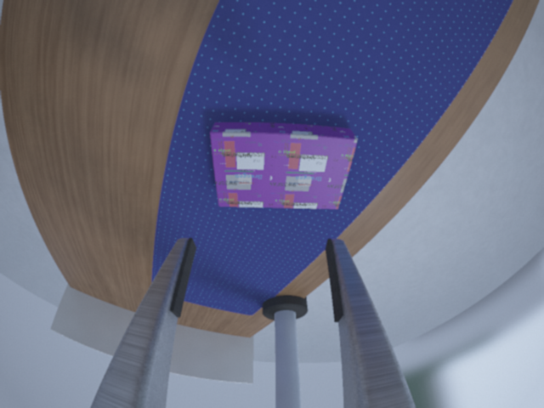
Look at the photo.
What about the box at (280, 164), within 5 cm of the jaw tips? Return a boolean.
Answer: false
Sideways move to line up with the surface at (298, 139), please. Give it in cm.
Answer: right 2.6
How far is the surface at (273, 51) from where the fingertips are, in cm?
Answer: 14.0
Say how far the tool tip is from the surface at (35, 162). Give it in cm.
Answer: 33.5
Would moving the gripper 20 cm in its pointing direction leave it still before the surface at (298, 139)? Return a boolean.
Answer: false
